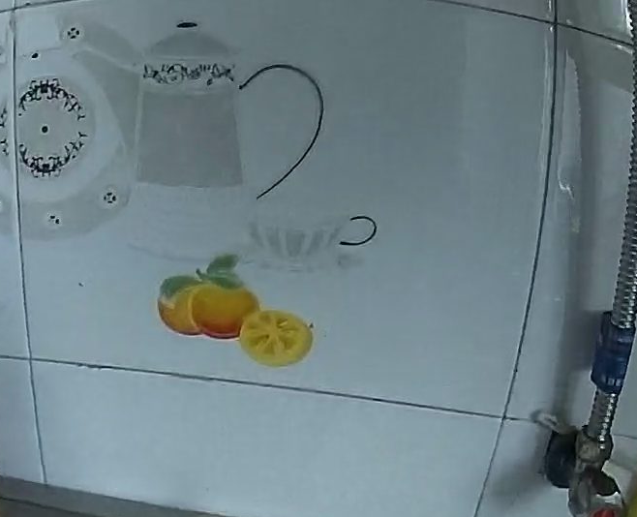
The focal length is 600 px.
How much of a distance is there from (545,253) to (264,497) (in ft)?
0.834

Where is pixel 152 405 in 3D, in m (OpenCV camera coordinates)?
(-0.113, 0.099, 0.387)

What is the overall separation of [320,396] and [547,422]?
15.4 cm

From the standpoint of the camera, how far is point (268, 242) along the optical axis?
360 mm

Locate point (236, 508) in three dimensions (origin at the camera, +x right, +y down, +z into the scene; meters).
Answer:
(-0.057, 0.180, 0.400)

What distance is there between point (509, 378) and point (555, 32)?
0.218 metres

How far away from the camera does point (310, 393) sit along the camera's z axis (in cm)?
37.8

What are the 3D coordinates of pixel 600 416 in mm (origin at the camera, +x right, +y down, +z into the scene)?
(177, 83, 330)

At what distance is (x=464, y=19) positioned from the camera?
0.326 metres

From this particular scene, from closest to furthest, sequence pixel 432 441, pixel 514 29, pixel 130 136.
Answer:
1. pixel 514 29
2. pixel 130 136
3. pixel 432 441

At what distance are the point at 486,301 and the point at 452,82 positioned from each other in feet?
0.432

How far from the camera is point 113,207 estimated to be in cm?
36.1

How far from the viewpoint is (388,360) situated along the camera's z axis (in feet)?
1.215

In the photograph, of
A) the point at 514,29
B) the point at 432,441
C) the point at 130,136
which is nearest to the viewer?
the point at 514,29

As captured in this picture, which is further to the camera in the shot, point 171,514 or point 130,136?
point 171,514

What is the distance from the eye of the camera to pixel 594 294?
1.154 feet

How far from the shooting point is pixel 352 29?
33.2 centimetres

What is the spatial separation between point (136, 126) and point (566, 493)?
0.377 m

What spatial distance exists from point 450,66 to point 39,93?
25.0cm

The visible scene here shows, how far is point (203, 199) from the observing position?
358 mm

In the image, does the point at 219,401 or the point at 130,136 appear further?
the point at 219,401

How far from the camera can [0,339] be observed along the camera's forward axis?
385 millimetres
